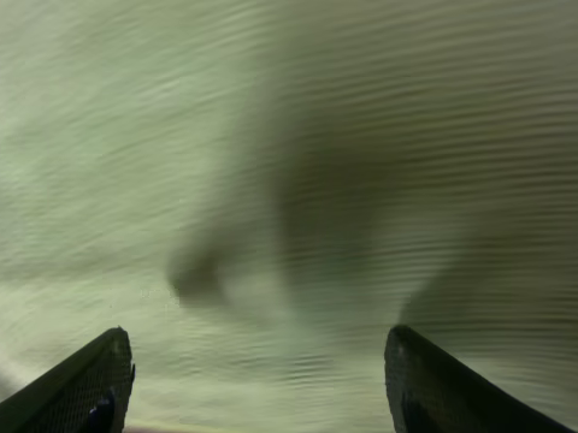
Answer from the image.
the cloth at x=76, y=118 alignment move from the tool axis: Left 1.7 in, then up 2.1 in.
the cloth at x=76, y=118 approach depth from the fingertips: 1.1 in.
